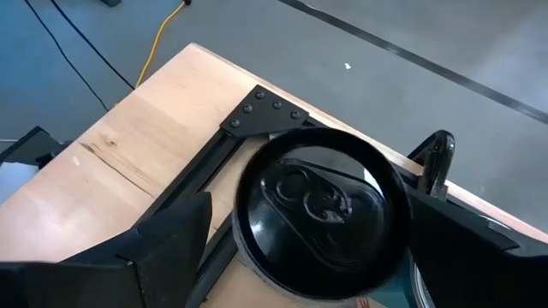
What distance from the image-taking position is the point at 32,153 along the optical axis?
108.6 centimetres

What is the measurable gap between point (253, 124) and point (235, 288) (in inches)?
5.38

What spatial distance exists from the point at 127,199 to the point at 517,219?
330 millimetres

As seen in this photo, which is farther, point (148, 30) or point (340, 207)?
point (148, 30)

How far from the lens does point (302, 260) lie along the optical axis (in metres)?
0.09

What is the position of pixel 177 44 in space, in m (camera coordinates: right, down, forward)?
(-0.537, -0.611, 1.511)

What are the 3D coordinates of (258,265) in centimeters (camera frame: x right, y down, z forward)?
(-0.5, 3.4, 8.6)

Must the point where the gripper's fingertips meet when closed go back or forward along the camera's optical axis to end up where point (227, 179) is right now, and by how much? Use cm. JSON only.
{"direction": "forward", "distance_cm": 13.0}

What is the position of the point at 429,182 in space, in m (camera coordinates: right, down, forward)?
(0.128, 0.022, 0.230)

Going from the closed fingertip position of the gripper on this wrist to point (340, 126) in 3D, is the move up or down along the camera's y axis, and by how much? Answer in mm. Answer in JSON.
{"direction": "up", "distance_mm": 48}

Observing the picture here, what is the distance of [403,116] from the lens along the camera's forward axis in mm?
1379

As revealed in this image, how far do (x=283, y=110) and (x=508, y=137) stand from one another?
1.59 meters

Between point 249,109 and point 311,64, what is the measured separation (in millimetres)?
1342

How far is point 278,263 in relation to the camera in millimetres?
89

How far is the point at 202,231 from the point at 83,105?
153.4cm

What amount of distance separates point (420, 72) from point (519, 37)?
779mm

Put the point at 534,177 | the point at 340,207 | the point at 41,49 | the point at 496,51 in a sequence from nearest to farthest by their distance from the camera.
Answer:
the point at 340,207
the point at 534,177
the point at 41,49
the point at 496,51

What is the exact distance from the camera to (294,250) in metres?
0.09

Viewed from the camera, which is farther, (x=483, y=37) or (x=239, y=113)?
(x=483, y=37)

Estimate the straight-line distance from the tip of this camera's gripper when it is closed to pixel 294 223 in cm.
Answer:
1.6

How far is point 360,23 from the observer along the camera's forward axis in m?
1.67

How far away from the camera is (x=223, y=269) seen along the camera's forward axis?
21.2 centimetres

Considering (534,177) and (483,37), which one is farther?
(483,37)

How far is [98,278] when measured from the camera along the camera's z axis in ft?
0.16

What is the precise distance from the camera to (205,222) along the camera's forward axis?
0.318ft

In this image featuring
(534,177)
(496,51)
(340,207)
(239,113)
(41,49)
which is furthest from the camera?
(496,51)

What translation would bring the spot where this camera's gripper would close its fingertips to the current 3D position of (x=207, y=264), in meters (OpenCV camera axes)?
(-0.061, 0.062, 0.097)
